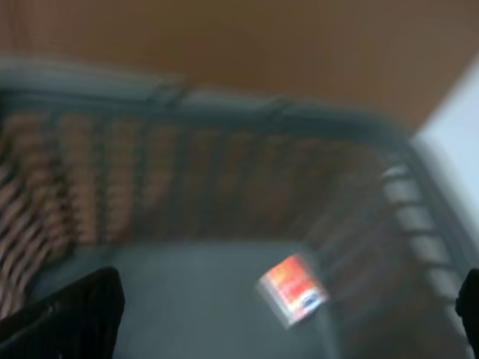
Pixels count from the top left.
Along the tool axis, the grey plastic basket seen at 94,157 sits beyond the tool tip by 0.222 m.
Relative to the gripper, the grey plastic basket seen at 94,157 is on the left.
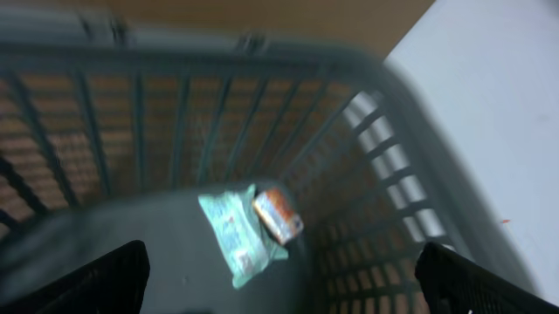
Along the tool axis, the grey plastic basket seen at 146,110 sits beyond the tool tip by 0.160 m.
Relative to the gripper, the grey plastic basket seen at 146,110 is on the left.
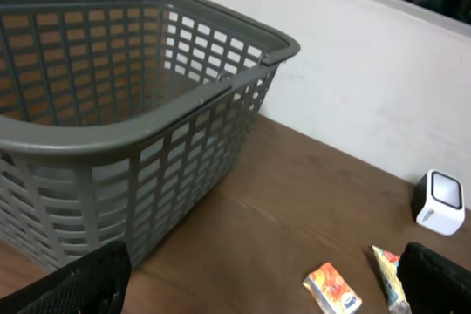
Along the tool axis, the packet seen at 387,260 sits beyond the tool tip by 0.265 m.
Relative to the gripper, the packet seen at 387,260 is on the right.
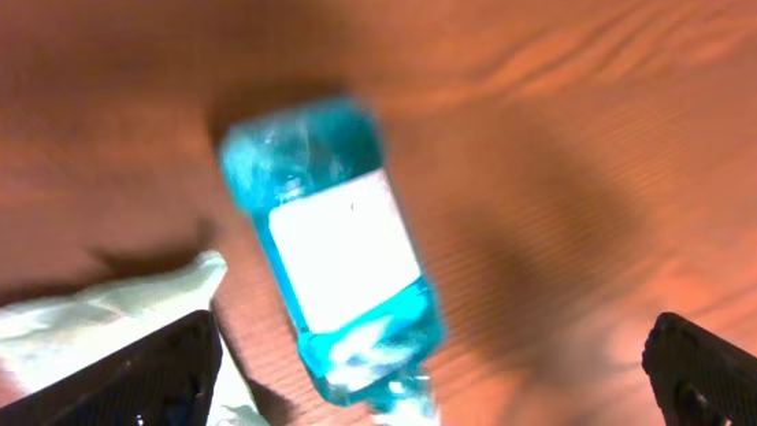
Along the tool axis, the teal bottle seen at 300,154 sits beyond the tool tip by 0.117 m.
Relative to the gripper, the teal bottle seen at 300,154 is on the left.
